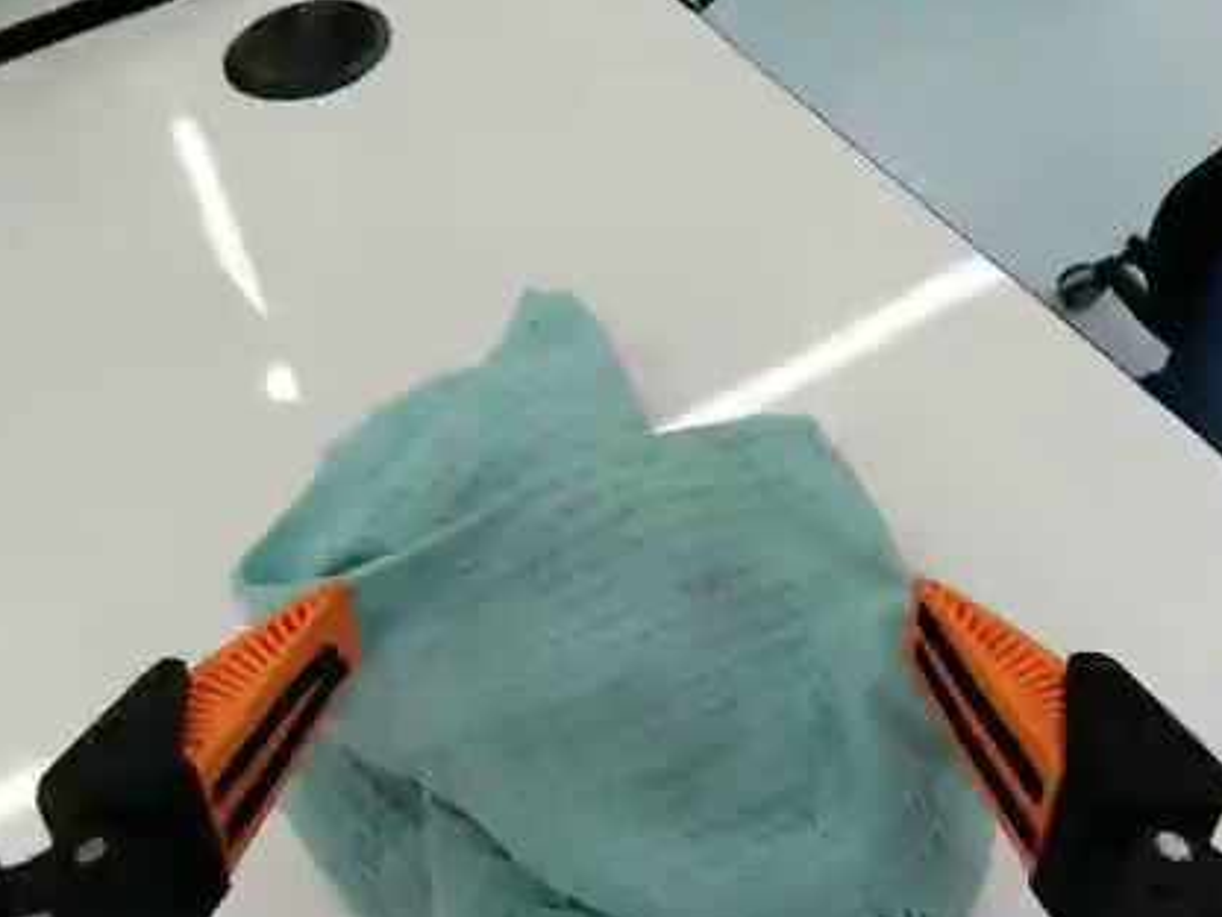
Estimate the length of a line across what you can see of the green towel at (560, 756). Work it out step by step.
True size ≈ 18.0 cm
Opposite edges: (337, 878), (902, 571)
Size in the image = sqrt((902 - 337)^2 + (878 - 571)^2) = 643 px
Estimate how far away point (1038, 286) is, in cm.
124.2
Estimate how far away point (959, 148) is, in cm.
142.1
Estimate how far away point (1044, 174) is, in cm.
137.4
